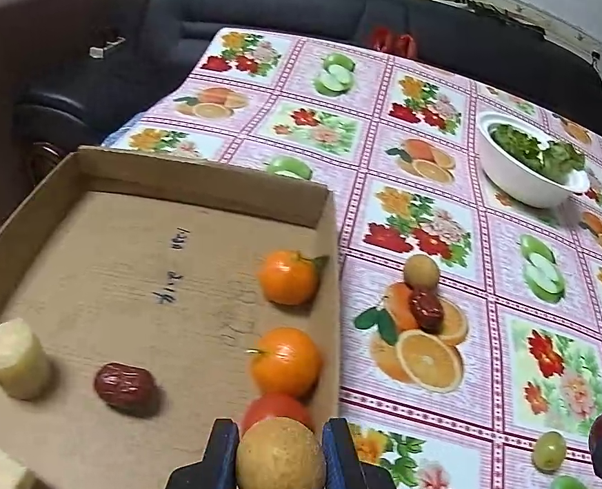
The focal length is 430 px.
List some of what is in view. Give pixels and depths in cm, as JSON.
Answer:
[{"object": "red date", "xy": [127, 386], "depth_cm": 18.0}, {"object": "black sofa", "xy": [272, 12], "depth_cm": 137.0}, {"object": "brown armchair", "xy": [4, 78], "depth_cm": 100.2}, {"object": "round tan longan", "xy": [280, 466], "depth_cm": 9.4}, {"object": "cardboard tray", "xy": [134, 285], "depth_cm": 25.1}]

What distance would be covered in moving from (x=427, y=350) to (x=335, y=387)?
0.325 feet

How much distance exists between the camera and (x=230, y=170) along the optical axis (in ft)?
1.010

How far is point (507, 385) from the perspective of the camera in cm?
24.7

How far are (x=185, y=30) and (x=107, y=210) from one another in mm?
1382

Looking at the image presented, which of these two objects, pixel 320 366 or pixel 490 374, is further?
pixel 490 374

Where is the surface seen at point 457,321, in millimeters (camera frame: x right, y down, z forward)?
(111, 51, 284)

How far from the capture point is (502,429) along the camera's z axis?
221 mm

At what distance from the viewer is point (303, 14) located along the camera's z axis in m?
1.364

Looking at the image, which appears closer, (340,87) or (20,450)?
(20,450)

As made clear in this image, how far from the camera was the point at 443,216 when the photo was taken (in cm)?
37.5

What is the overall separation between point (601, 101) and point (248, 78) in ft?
5.002

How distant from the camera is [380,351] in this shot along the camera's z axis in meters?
0.253

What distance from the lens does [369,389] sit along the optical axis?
230mm

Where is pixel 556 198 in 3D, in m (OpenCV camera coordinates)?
(0.275, -0.061, 0.400)

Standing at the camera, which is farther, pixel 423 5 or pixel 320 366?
pixel 423 5

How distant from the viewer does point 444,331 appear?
0.274m

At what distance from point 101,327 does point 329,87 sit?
415 millimetres
